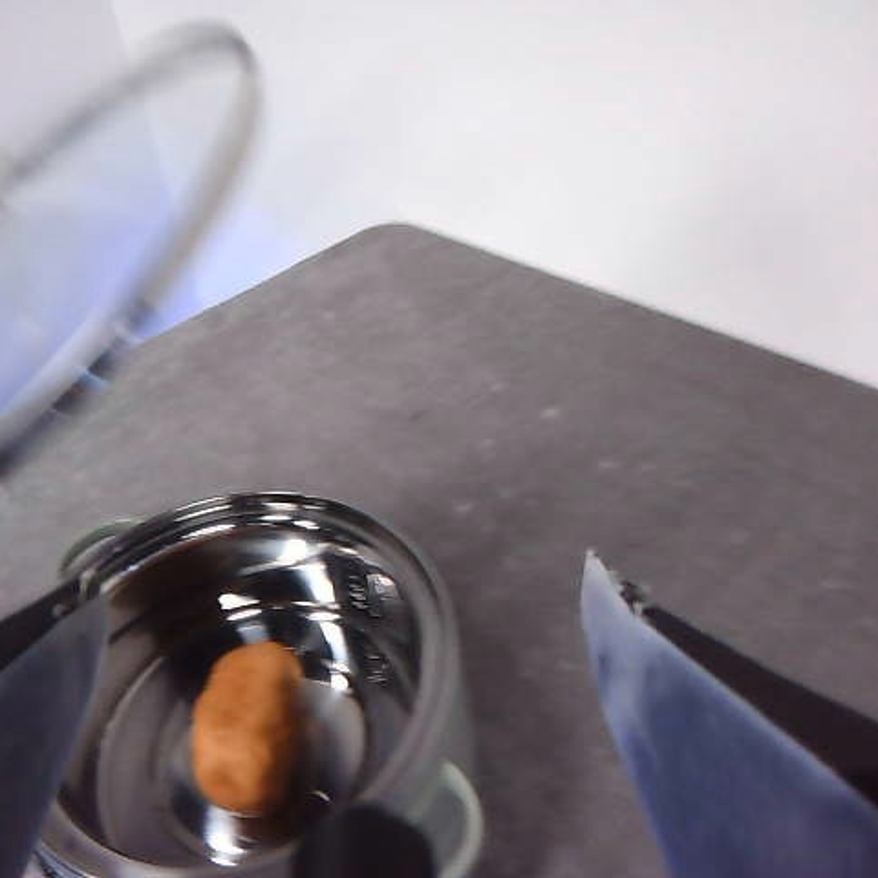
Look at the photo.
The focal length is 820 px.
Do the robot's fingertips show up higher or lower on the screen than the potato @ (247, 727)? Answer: higher
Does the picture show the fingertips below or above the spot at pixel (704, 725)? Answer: above
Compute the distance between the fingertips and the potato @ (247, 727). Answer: about 322 mm
